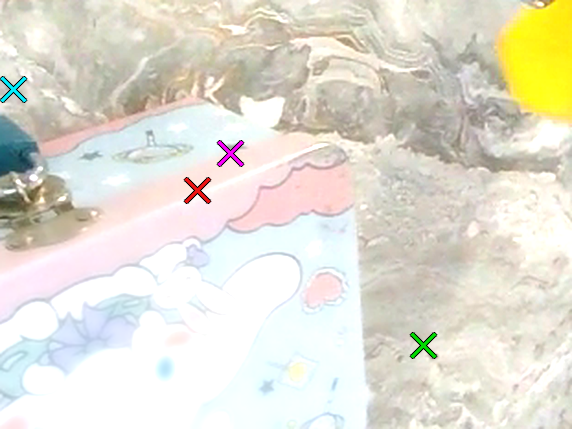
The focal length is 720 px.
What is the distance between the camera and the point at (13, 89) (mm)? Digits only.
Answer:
225
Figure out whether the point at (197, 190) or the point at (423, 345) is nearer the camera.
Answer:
point at (197, 190)
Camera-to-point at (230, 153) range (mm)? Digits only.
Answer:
212
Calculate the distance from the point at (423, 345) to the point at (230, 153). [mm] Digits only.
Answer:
243
